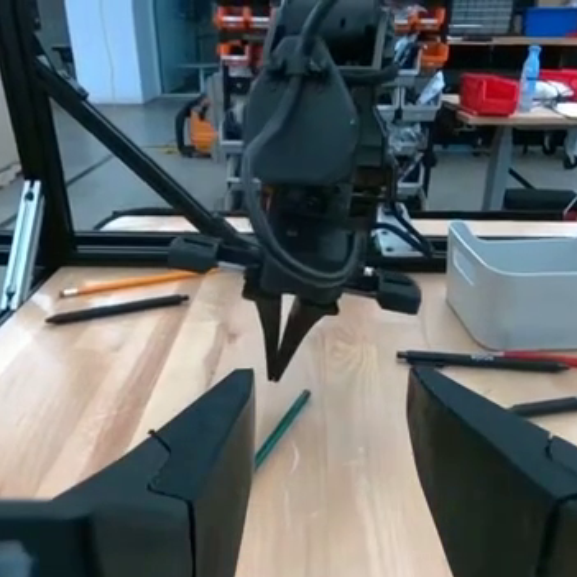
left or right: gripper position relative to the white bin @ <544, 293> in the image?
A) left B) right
A) left
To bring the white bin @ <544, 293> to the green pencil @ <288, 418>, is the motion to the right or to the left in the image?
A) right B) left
B) left
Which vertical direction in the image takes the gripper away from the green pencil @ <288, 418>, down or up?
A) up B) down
A) up
